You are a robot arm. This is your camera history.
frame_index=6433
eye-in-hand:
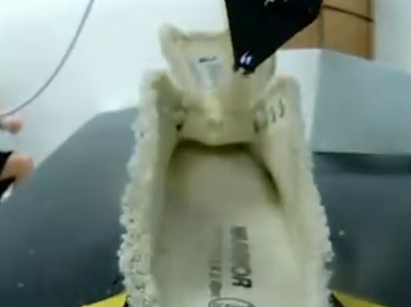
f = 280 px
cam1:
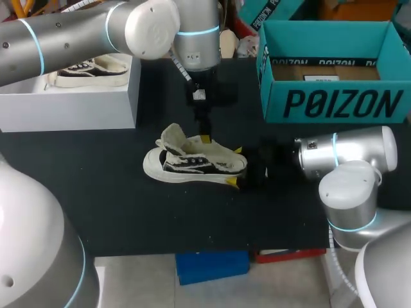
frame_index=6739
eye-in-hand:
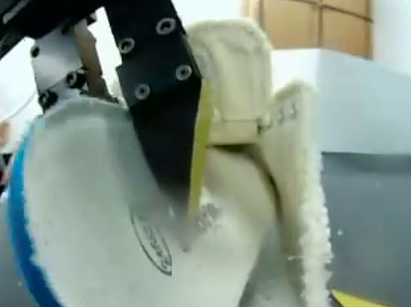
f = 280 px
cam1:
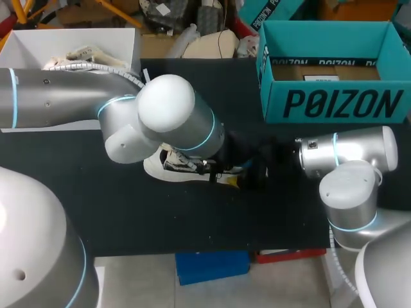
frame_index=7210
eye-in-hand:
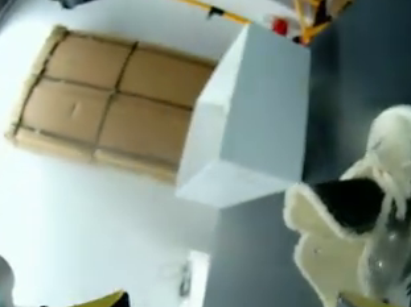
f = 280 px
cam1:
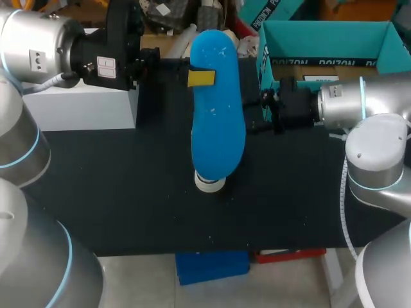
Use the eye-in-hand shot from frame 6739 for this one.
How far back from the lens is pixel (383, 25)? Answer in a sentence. Pixel (383, 25) sits 1.400m from the camera.
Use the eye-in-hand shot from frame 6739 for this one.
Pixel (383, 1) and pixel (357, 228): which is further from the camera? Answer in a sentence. For pixel (383, 1) versus pixel (357, 228), the deeper object is pixel (383, 1).
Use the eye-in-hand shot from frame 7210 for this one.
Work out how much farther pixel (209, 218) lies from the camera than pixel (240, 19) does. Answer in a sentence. The depth of pixel (209, 218) exceeds that of pixel (240, 19) by 0.241m.
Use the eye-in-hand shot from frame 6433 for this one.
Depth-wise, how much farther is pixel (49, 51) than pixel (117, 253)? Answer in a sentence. Along the viewing axis, pixel (49, 51) lies beyond pixel (117, 253) by 1.229m.
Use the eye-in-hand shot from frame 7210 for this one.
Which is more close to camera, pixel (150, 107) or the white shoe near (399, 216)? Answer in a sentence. In the depth comparison of pixel (150, 107) and the white shoe near (399, 216), the closer one is the white shoe near (399, 216).
